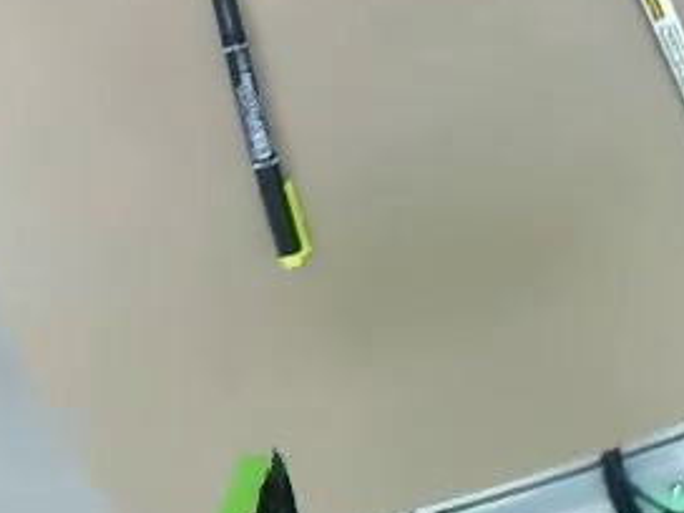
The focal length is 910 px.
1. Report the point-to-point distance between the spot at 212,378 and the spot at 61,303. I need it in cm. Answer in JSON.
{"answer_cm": 8.5}
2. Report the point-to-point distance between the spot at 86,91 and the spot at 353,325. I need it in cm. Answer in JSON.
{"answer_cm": 16.2}
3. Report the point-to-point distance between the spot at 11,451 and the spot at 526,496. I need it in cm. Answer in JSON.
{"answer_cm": 123.9}
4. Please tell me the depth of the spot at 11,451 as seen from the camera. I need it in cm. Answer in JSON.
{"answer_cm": 157.3}
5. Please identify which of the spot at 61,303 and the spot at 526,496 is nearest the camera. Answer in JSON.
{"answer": "spot at 61,303"}
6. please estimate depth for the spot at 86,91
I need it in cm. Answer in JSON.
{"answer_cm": 40.5}
